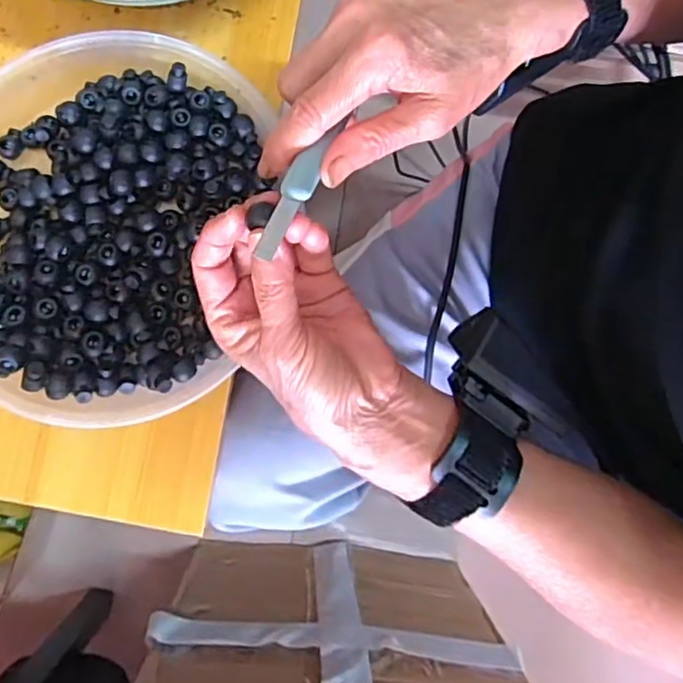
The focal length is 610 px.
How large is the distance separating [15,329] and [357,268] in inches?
8.64

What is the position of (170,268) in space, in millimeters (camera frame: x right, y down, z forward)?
(-106, -49, 370)

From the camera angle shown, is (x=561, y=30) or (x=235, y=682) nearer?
(x=561, y=30)

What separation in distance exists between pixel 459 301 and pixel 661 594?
0.186m

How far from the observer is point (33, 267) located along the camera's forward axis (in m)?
0.357

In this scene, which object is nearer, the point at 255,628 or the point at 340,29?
the point at 340,29

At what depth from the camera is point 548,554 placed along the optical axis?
32.1 cm

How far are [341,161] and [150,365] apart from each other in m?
0.176

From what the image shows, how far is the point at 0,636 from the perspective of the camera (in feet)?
3.070

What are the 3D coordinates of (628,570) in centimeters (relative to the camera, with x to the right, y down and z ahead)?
(12.9, 9.6, 32.1)

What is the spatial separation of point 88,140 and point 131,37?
69mm

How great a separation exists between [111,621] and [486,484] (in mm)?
732

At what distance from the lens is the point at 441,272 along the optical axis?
428 millimetres

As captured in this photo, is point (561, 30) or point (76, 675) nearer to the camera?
point (561, 30)

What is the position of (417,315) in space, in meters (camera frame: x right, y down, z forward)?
(0.050, -0.024, 0.421)

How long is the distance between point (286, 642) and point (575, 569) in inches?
16.09

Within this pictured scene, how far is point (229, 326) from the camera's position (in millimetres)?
298

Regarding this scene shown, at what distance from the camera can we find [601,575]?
321mm

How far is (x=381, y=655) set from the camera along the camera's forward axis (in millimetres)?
647

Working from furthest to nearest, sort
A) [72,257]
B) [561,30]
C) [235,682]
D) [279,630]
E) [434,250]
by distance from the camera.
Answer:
[279,630] → [235,682] → [434,250] → [72,257] → [561,30]

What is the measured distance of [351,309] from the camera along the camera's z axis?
30.7 centimetres

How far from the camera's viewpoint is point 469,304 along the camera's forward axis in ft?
1.404

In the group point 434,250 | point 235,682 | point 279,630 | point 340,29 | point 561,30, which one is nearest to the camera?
point 340,29
